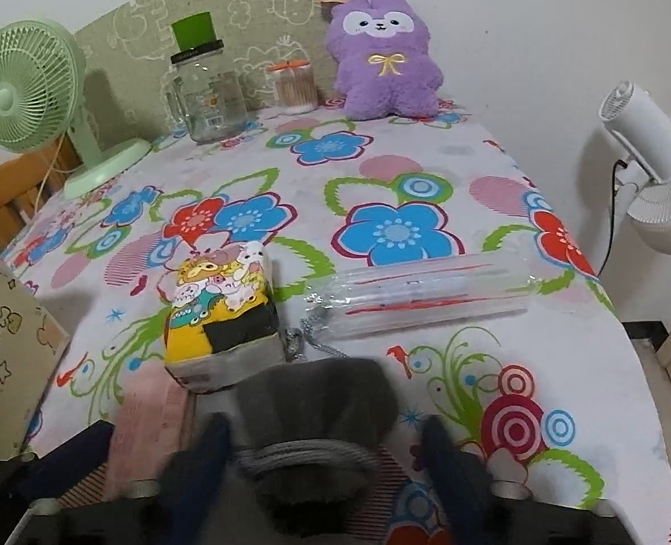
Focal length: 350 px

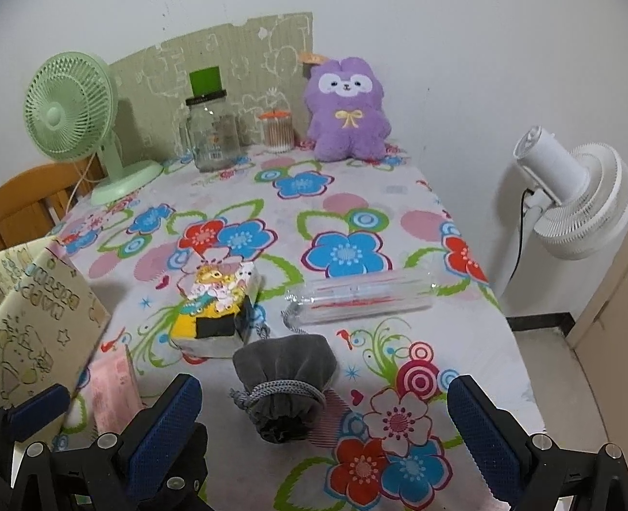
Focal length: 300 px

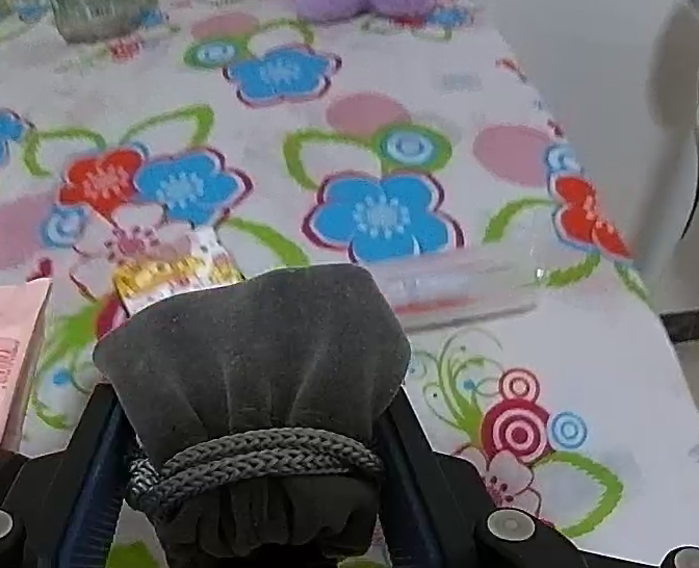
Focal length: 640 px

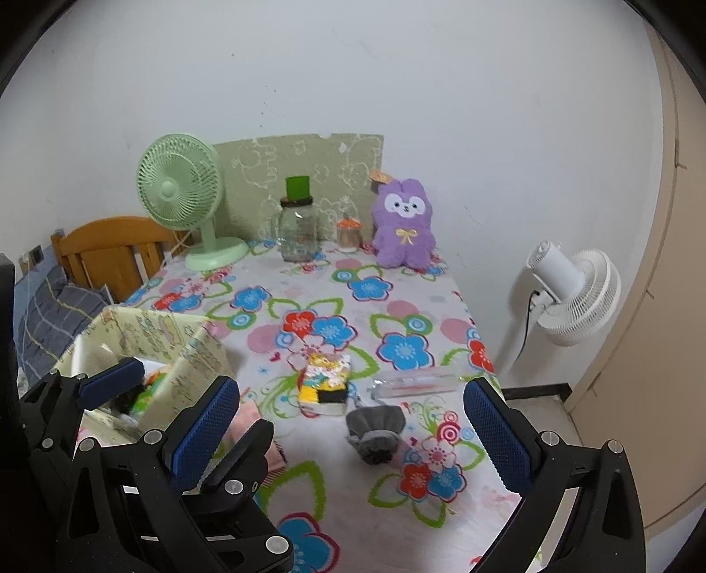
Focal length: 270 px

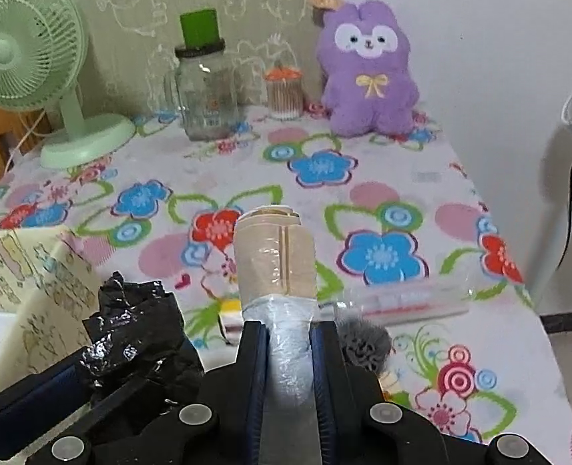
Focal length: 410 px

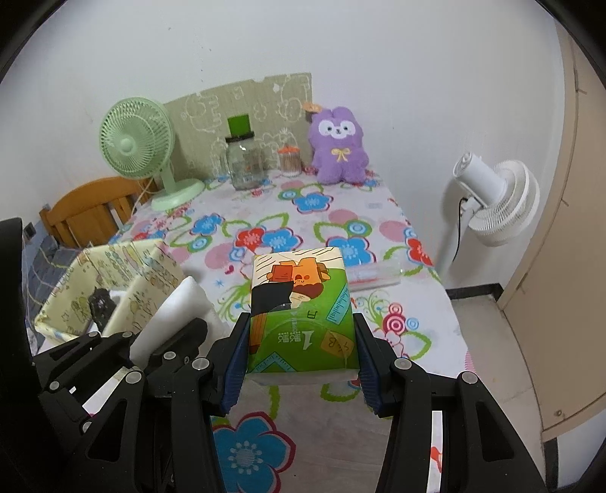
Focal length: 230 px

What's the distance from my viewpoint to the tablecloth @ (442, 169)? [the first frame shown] 28.5 centimetres
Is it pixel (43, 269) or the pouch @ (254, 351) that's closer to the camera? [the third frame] the pouch @ (254, 351)
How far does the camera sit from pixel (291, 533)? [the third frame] 8.9 centimetres
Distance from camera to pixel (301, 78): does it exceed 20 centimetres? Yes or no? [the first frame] yes
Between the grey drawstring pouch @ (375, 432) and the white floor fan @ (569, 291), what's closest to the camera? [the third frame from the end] the grey drawstring pouch
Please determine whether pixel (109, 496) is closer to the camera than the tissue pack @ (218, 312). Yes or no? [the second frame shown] yes
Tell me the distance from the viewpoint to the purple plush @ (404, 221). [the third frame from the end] 55.3 centimetres
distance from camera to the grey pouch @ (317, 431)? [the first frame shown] 9.9 centimetres
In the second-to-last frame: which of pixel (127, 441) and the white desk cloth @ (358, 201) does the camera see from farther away the white desk cloth @ (358, 201)
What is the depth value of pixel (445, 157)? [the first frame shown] 30.4 centimetres
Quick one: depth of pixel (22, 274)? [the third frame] 30.2 centimetres
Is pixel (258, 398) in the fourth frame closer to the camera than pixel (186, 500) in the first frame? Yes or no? no
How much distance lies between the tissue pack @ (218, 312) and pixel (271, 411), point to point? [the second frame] 8.9 centimetres
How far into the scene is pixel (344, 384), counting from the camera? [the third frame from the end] 29.2 centimetres
